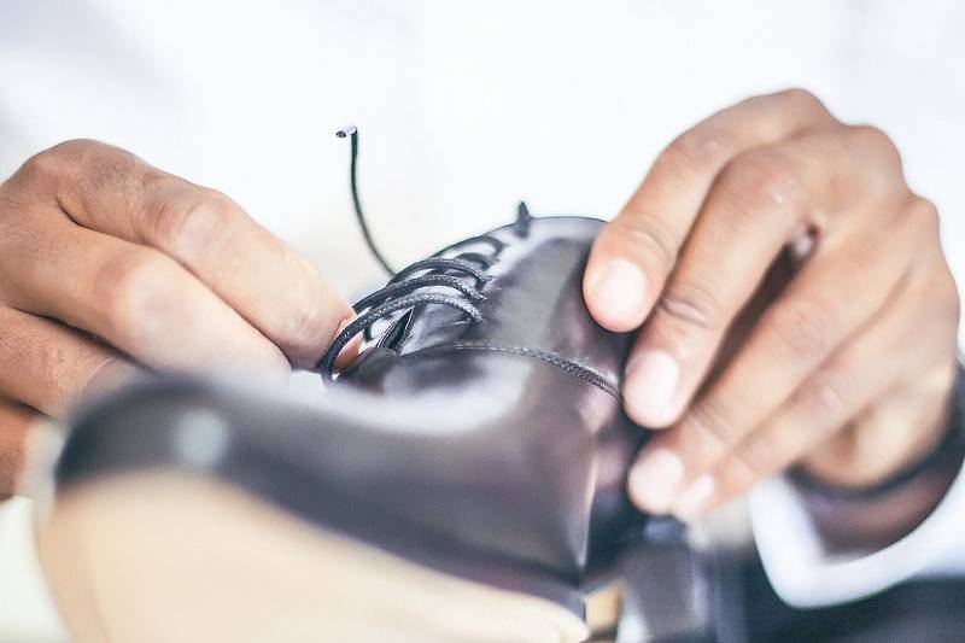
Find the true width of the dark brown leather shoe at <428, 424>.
9.5cm

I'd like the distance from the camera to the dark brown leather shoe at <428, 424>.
39.3cm

